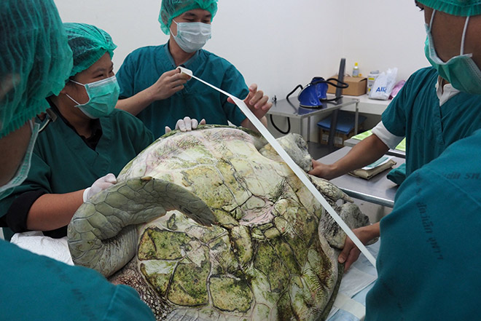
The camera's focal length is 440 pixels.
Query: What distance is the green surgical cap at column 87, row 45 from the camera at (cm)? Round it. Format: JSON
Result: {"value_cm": 133}
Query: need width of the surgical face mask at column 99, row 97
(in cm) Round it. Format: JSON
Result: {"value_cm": 17}
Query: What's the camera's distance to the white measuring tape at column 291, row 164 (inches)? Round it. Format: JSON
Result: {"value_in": 54}
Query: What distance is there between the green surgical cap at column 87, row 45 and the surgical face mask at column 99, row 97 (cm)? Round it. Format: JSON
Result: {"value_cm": 16}
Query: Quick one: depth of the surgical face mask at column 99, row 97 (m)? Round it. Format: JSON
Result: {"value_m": 1.39}
